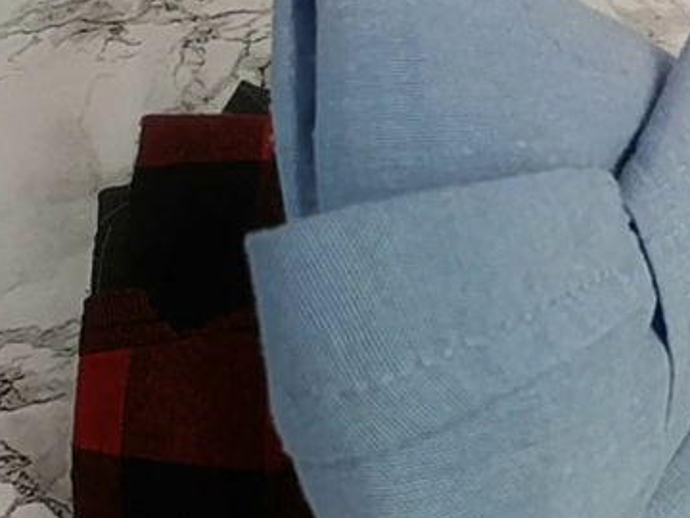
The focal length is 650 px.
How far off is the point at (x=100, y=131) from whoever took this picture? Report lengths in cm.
Depth: 23.4cm.
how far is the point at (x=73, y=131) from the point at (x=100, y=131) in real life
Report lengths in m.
Around 0.011m, point to point.
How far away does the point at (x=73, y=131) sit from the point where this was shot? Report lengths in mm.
Approximately 232mm.
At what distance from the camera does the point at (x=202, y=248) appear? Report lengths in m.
The camera is 0.179m from the point at (x=202, y=248).
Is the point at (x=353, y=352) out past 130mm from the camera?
No
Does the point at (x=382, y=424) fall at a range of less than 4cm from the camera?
No
